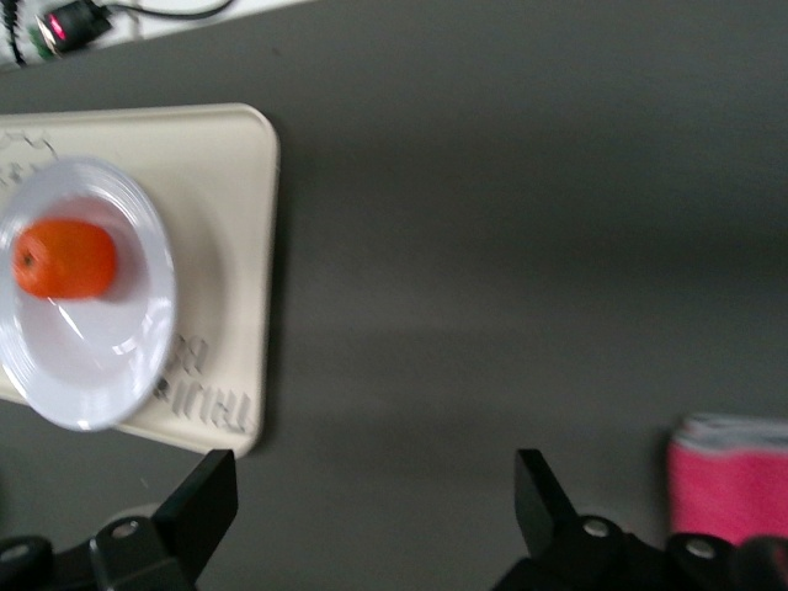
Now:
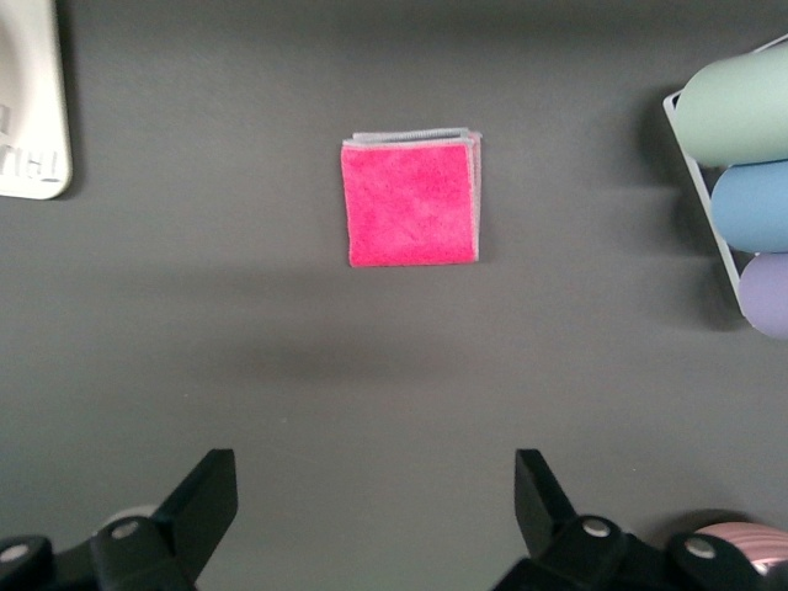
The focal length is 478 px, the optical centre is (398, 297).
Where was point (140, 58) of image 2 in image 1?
[360, 289]
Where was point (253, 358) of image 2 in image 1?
out of view
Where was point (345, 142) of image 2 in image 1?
[674, 434]
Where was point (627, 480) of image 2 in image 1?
out of view
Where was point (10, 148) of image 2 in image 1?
[201, 389]
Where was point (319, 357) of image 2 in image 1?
out of view
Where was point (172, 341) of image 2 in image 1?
out of view
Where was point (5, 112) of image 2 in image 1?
[199, 345]
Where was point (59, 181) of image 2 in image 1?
[242, 432]
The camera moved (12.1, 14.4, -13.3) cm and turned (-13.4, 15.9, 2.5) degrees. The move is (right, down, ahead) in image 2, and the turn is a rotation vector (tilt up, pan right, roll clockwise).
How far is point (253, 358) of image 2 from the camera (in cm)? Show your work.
Same point in image 1: out of view, so can't triangulate
Estimated depth ≈ 50.7 cm
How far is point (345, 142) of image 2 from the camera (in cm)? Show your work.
Same point in image 1: (674, 434)
Lens distortion: small
With the camera's turn undone = (674, 434) rotated by (13.4, -15.9, -2.5) degrees = (514, 302)
Shift in x = 514 - 345 = 169 px
Pixels from centre = 514 - 398 = 116 px
Depth = (focal length · move right - pixels from centre · move ahead) / shift = (478 · 12.1 - 116 · (-13.3)) / 169 = (5783.8 - (-1542.8)) / 169 = 7326.6 / 169 = 43.4 cm
